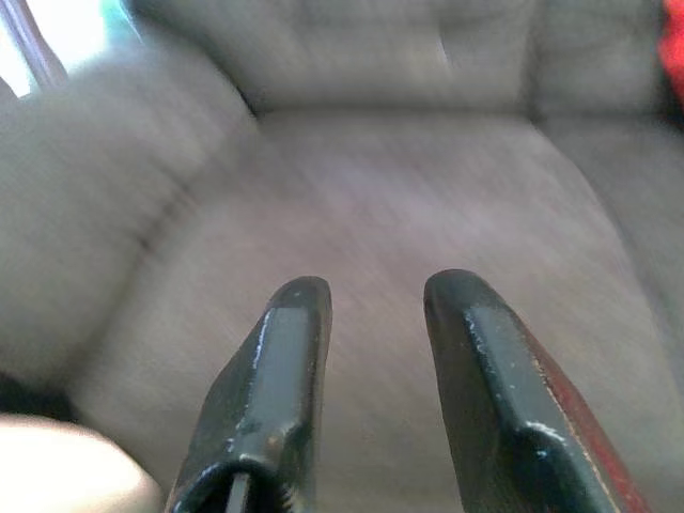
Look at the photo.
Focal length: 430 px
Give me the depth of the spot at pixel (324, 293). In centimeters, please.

8.8

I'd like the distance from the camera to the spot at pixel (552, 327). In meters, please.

0.369

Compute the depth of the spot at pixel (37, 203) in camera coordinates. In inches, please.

12.9

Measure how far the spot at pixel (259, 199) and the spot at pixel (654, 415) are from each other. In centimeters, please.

42.1

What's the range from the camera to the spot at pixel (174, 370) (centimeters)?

36.9

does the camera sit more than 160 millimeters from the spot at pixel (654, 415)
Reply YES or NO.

YES

